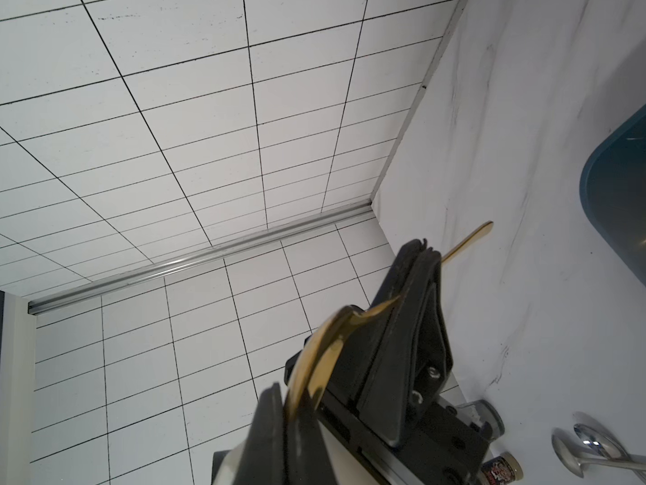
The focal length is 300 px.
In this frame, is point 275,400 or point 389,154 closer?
point 275,400

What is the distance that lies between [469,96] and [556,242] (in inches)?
8.39

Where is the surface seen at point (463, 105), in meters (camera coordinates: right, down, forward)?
(0.204, -0.190, 0.472)

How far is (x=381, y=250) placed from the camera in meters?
0.881

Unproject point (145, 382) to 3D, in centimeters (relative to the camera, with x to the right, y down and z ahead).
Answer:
(-42.2, 31.0, 67.8)

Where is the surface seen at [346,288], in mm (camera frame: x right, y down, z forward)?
(56, 113, 828)

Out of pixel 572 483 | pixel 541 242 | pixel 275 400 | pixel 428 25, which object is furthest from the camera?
pixel 572 483

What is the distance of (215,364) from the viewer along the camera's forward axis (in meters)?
0.714

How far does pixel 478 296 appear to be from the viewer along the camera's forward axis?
573mm

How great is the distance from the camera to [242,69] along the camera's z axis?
389 mm

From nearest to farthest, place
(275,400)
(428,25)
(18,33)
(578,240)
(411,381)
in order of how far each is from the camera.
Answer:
(275,400) → (411,381) → (18,33) → (578,240) → (428,25)

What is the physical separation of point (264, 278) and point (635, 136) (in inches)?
27.57

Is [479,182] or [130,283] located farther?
[130,283]

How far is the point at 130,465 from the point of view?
614 millimetres

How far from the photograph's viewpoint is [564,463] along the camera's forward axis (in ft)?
1.617

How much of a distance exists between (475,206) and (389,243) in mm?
386

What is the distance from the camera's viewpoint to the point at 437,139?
547mm

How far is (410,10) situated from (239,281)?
648 mm

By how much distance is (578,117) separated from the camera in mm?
345

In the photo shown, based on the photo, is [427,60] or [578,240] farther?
[427,60]

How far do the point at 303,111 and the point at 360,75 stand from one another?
0.103 meters

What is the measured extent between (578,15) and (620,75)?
0.218 ft

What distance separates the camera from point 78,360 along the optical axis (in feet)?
2.210
